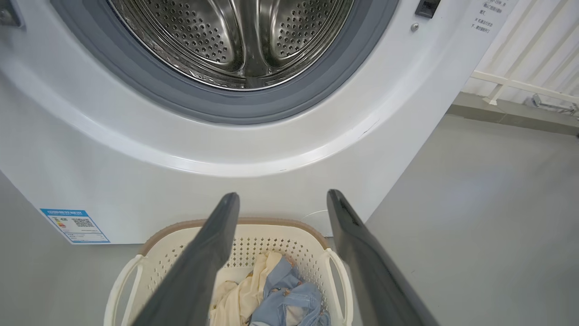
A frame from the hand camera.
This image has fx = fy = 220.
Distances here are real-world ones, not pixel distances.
Judging from the image, how far is the point at <44, 145> from the point at <494, 310>? Measured point to point, the point at <44, 145> and the point at <494, 310> are 819 mm apart.
How far off is the point at <70, 253> from whoever took this picture? Seen from the camera, the point at <70, 253> lies at a depth of 411 mm.
Please tell me the depth of the point at <375, 122> as seen from the camera. Looking through the camera, the point at <375, 122> is about 302 mm away.
Tell me the distance from the camera to the point at <118, 169>. The camera is separated from the point at <118, 169> by 290 mm.
